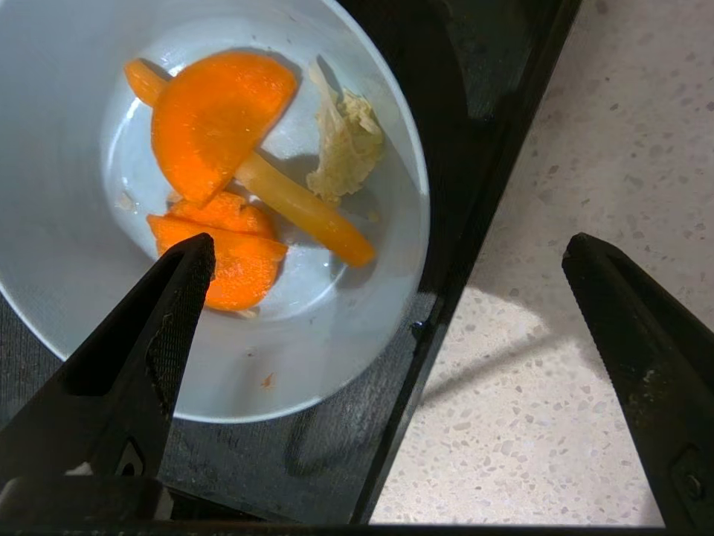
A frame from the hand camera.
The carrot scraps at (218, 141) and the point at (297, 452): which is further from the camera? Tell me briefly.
The point at (297, 452) lies farther out.

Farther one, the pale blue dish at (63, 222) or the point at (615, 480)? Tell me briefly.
I think the point at (615, 480).

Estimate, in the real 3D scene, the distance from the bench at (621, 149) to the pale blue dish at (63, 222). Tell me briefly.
I get 17.9 centimeters.

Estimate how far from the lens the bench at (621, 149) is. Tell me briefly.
That's 15.4 centimeters.

